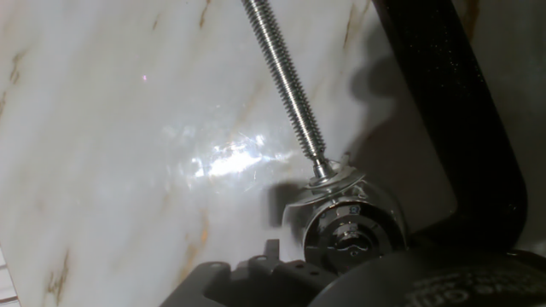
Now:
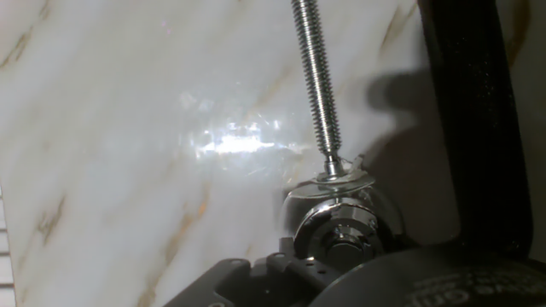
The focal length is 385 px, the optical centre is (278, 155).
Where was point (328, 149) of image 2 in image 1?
[314, 153]
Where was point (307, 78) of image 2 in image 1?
[280, 90]
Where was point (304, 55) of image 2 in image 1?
[272, 69]
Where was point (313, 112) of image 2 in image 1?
[292, 121]
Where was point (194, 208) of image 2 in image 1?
[197, 237]
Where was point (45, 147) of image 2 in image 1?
[39, 207]
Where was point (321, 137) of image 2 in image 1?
[304, 143]
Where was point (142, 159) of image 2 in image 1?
[136, 200]
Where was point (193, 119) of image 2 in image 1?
[178, 151]
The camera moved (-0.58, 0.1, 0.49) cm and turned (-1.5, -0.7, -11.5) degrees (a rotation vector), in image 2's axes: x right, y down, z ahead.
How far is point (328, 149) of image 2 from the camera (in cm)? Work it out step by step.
In image 1: (314, 153)
Lens distortion: small
With the camera's turn undone = (314, 153) rotated by (1.5, 0.7, 11.5) degrees = (319, 151)
Shift in x = 319 - 328 = -9 px, too small to triangulate
Depth by eye ≈ 26.4 cm
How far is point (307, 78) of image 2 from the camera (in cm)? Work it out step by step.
In image 1: (280, 90)
Lens distortion: small
With the camera's turn undone = (280, 90) rotated by (1.5, 0.7, 11.5) degrees = (299, 82)
Shift in x = 299 - 307 = -8 px, too small to triangulate
Depth by eye ≈ 26.9 cm
